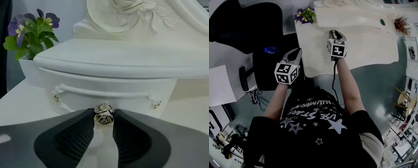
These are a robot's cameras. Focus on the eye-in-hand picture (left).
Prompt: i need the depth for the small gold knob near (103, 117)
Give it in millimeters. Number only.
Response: 114

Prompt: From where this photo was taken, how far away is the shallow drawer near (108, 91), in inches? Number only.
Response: 4.5

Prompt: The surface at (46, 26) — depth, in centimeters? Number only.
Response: 17.3

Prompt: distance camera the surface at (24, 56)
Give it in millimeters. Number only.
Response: 180

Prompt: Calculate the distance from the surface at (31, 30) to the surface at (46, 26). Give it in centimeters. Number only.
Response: 3.4

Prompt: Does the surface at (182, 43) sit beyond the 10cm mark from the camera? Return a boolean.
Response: True

